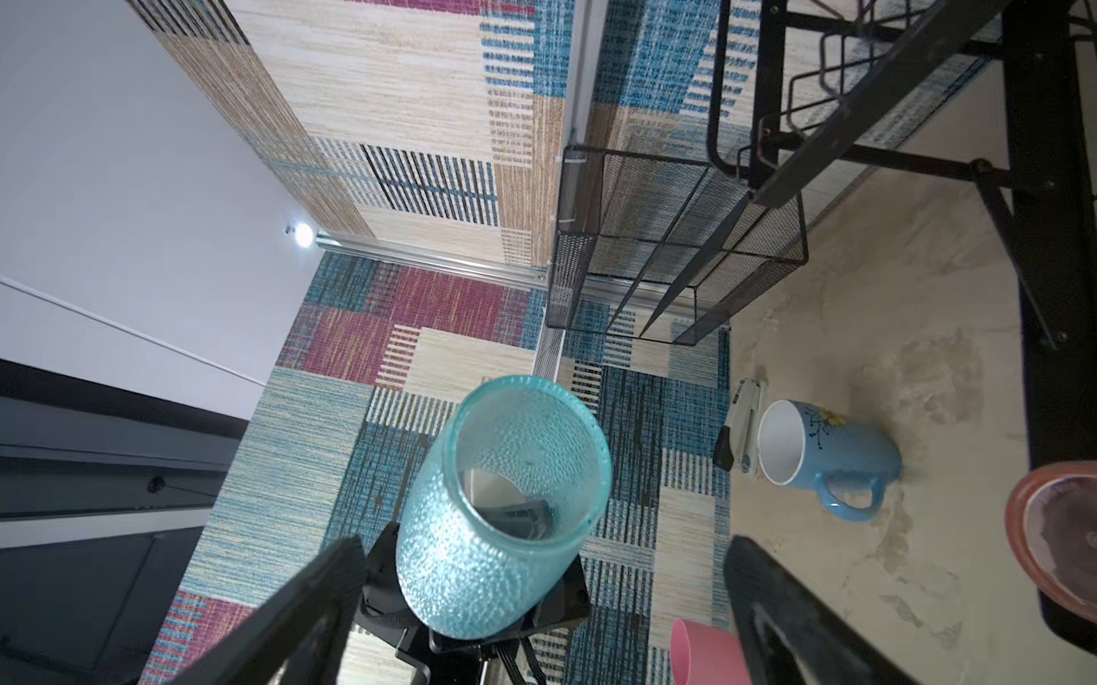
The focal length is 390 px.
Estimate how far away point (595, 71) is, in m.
0.397
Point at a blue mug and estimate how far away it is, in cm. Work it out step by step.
Pixel: (820, 452)
Edge pixels: (808, 489), (845, 418)
Apparent size = √((845 - 808)² + (489 - 418)²) = 80 px
Physical size ≈ 7.6 cm
Depth = focal length × physical size / apparent size = 390 × 7.6 / 80 = 37.0 cm
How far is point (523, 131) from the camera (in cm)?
55.1
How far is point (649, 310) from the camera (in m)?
0.900
